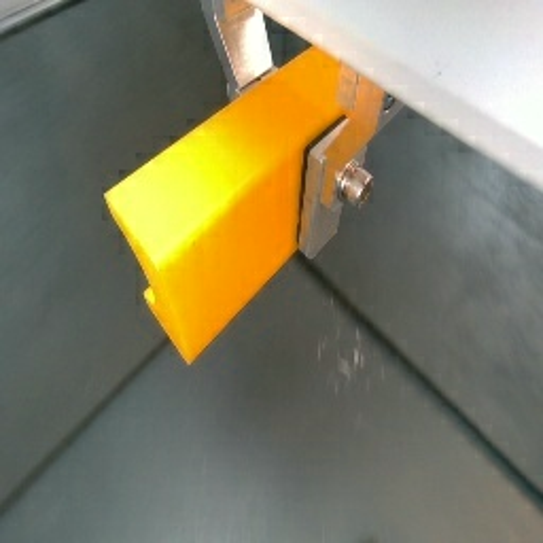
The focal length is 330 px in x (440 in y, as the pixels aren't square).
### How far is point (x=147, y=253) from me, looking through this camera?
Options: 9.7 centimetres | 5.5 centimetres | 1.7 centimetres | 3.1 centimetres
9.7 centimetres

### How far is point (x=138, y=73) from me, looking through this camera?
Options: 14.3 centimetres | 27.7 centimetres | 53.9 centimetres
27.7 centimetres

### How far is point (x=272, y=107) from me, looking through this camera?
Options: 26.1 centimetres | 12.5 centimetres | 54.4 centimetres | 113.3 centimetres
12.5 centimetres

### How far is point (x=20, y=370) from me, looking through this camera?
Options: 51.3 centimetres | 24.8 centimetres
24.8 centimetres

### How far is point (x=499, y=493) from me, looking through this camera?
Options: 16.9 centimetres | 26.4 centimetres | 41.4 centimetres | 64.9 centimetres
26.4 centimetres

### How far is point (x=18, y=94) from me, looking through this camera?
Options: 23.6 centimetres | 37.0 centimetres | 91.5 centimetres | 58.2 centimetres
23.6 centimetres

